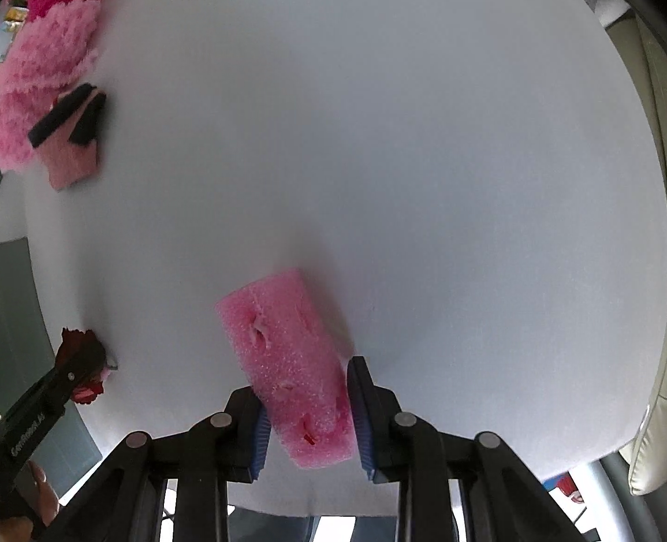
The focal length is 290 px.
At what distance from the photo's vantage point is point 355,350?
4.13 inches

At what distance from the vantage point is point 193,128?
9.8 cm

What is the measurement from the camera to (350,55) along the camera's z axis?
84mm

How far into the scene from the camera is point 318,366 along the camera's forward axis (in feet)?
0.32

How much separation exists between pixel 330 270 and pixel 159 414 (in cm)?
13.6

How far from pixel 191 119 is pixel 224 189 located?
3.8 cm

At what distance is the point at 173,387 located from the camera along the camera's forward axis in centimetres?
12.5

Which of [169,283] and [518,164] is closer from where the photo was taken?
[518,164]

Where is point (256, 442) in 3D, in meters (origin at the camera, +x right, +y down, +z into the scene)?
(-0.021, 0.048, 0.068)

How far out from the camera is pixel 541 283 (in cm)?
8.8

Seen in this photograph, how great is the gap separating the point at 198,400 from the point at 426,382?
10.9 cm

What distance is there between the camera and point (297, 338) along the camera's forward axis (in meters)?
0.09

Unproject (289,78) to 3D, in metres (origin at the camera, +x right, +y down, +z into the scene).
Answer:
(-0.015, -0.072, 0.089)

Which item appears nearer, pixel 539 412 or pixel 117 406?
pixel 539 412

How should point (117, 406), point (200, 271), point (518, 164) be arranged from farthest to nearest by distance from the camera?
point (117, 406), point (200, 271), point (518, 164)

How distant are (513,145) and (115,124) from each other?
0.594 feet

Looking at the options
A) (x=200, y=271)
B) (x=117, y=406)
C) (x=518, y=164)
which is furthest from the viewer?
(x=117, y=406)

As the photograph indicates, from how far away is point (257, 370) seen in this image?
9.0 centimetres

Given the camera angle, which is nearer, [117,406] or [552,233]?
[552,233]

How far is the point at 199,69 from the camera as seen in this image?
0.09 m

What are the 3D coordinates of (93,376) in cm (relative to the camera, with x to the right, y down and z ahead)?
(-14.9, 6.3, 12.3)

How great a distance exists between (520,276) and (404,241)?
46 mm

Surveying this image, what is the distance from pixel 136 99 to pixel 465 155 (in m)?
0.15
